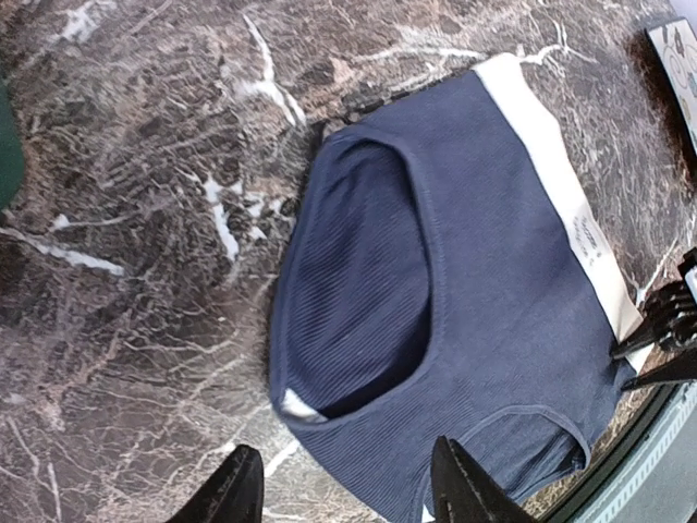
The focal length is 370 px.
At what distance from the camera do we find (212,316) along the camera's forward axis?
0.167 meters

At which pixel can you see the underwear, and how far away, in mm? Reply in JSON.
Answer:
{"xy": [490, 305], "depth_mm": 202}

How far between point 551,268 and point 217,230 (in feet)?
0.656

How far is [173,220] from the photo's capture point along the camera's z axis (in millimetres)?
161

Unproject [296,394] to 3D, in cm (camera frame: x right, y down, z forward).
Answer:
(-2.1, 6.5, 17.6)

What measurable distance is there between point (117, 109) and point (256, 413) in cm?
16.6

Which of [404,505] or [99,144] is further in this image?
[404,505]

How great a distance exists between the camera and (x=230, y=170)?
0.167 meters

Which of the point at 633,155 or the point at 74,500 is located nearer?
the point at 74,500

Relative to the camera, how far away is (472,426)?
202mm

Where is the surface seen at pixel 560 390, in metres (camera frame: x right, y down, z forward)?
(0.156, 0.090, 0.222)

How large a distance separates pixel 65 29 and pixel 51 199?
97mm

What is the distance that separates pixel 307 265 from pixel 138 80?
127mm

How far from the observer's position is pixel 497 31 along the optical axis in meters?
0.206

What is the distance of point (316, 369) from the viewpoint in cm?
17.6

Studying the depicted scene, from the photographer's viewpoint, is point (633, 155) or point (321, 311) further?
point (633, 155)

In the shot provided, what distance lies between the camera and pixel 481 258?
0.200 metres

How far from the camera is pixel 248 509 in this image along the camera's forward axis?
72 mm
